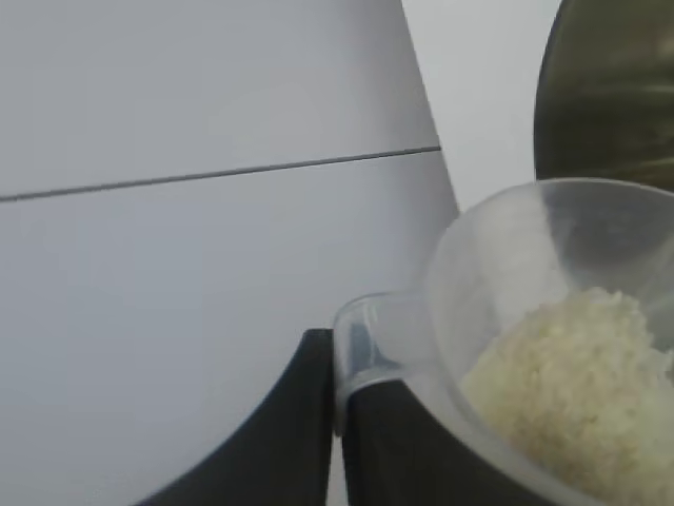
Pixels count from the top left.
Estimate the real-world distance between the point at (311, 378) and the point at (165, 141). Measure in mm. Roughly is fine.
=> 481 mm
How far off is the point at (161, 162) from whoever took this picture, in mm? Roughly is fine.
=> 525 mm
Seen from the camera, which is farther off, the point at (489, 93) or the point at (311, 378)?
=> the point at (489, 93)
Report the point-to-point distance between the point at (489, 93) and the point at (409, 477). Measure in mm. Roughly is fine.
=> 379 mm
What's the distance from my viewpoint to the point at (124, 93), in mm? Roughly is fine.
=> 522 mm
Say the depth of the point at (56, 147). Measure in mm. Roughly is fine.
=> 495 mm
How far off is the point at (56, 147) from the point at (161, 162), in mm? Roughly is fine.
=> 90 mm
